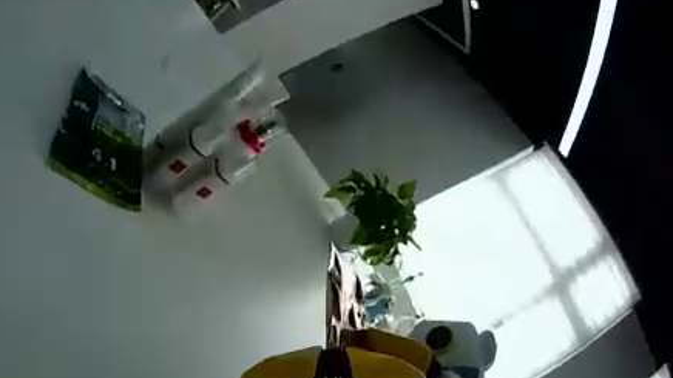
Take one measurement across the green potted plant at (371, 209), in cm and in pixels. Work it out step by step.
Physical size: about 34.7 cm
Edges: (371, 179), (371, 264)
Size in the image = 264 - 179 = 85 px
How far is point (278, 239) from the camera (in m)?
0.67
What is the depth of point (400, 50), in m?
3.42
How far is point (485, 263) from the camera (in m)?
2.32
